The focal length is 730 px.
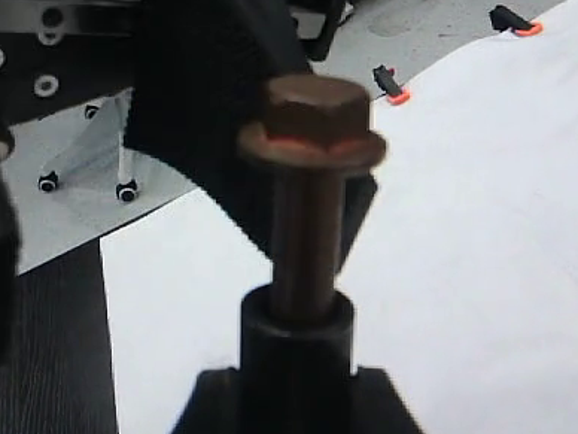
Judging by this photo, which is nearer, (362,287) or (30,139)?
(362,287)

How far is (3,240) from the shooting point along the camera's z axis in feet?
0.288

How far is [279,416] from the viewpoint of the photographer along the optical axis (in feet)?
0.339

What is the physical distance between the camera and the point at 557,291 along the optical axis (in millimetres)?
436

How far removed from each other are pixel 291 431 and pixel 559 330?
351 mm

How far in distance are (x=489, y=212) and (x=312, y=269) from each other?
426 mm

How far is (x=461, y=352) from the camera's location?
17.03 inches

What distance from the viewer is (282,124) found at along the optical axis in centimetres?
8.5

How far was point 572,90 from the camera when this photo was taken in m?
0.557

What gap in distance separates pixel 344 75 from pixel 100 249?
1473mm

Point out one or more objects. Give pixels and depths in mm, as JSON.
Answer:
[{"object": "copper hex-head bolt", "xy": [310, 191], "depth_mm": 90}, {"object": "black sleeve", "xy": [295, 416], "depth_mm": 103}]

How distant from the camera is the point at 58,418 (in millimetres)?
527

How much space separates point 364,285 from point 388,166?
12.1 cm

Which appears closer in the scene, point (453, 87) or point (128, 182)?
point (453, 87)

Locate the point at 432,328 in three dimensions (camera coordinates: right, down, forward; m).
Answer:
(0.088, 0.069, 0.452)

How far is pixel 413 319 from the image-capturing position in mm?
463

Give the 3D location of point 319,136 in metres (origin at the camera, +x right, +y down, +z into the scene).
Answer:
(0.003, -0.009, 0.083)

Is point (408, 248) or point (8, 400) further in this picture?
point (8, 400)
